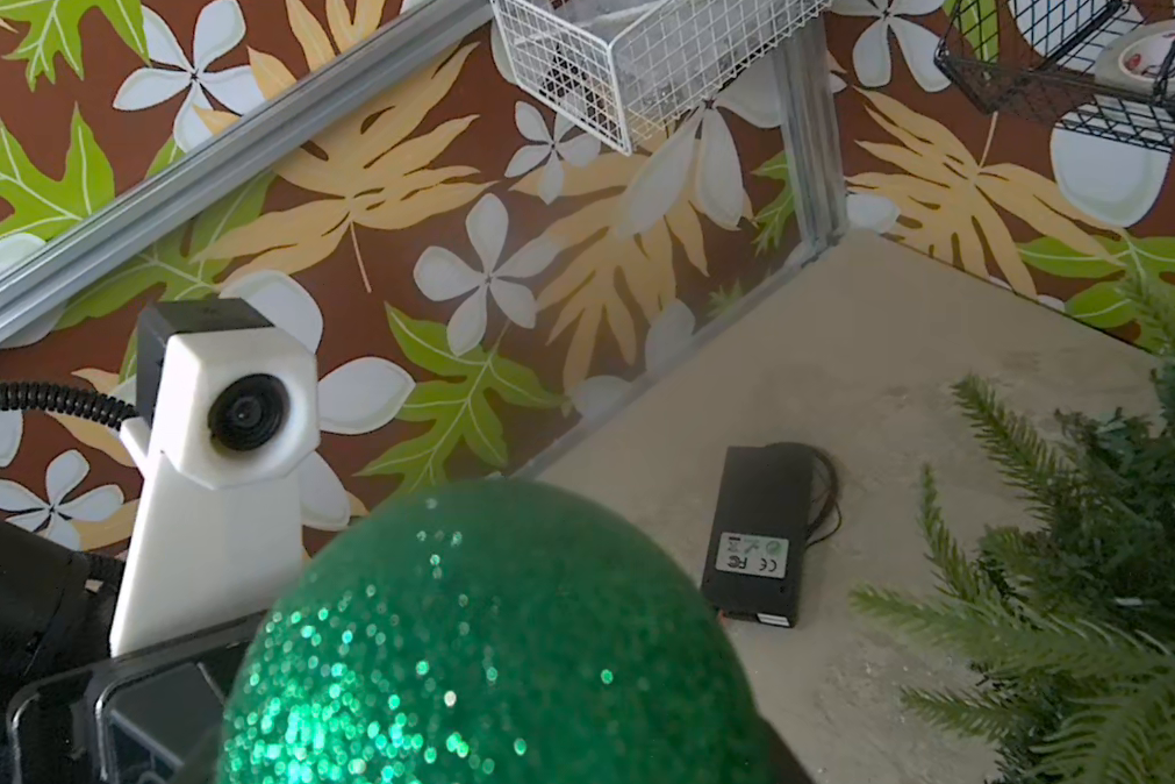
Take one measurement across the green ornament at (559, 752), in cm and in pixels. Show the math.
Actual size ≈ 4.9 cm
Opposite edges: (223, 752), (766, 752)
Size in pixels = 766 − 223 = 543 px
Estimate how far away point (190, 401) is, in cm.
17.9
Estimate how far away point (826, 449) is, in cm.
66.8
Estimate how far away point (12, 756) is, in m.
0.176
